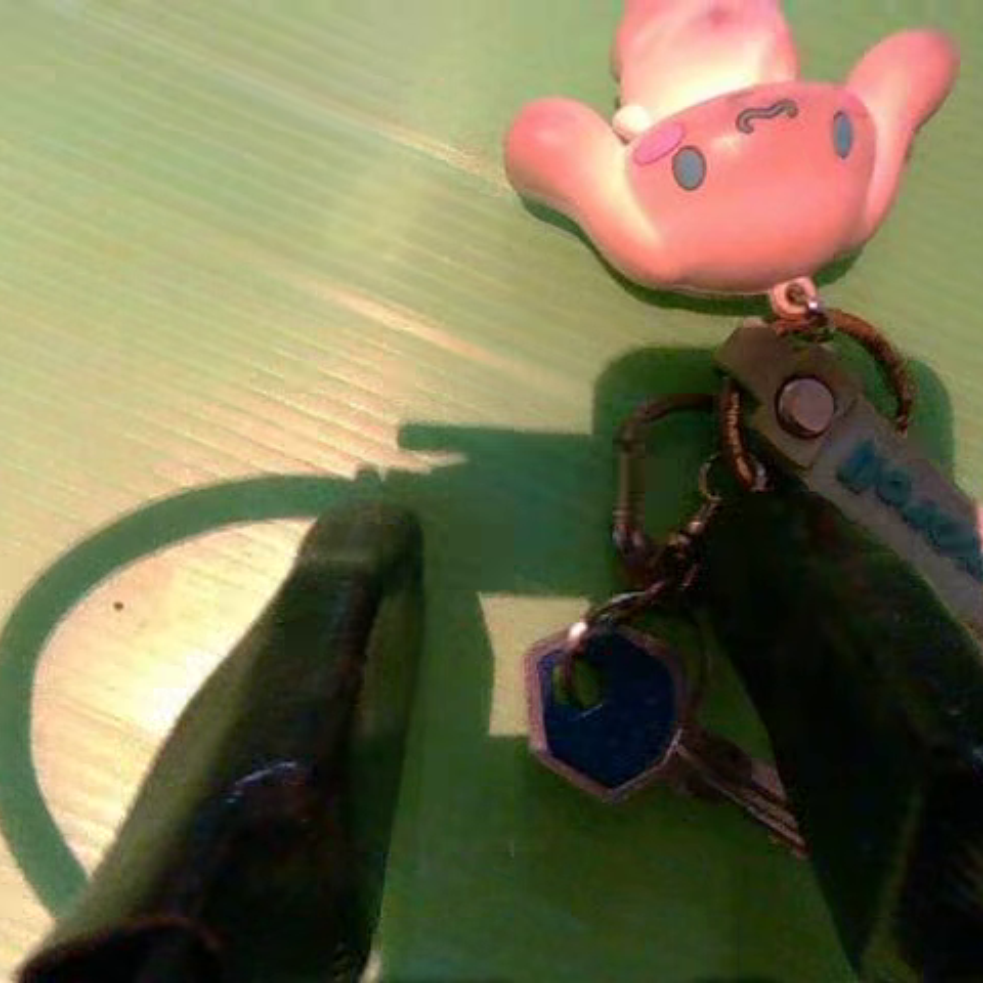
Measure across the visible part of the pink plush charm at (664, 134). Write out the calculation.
Actual size: about 4.5 cm
Opposite edges: (523, 107), (897, 180)
Size in pixels = sqrt((897 - 523)^2 + (180 - 107)^2) = 381 px
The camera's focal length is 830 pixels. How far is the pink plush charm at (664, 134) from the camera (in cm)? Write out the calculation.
Distance from the camera = focal length * actual size / size in pixels = 830 * 4.5 / 381 = 9.8 cm
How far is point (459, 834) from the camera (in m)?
0.100
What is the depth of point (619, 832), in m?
0.099
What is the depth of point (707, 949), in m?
0.096
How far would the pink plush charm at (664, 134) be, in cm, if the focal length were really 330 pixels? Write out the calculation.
Distance from the camera = focal length * actual size / size in pixels = 330 * 4.5 / 381 = 3.9 cm
